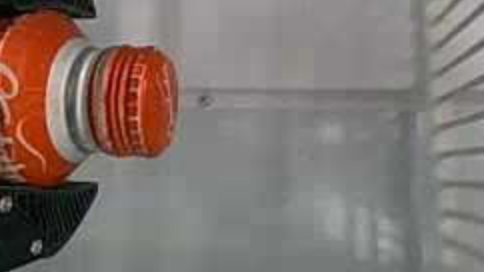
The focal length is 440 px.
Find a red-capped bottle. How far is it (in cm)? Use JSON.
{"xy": [3, 99], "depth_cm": 13.2}
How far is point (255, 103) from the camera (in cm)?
30.4
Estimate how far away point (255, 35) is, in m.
0.309
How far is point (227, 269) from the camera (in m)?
0.288
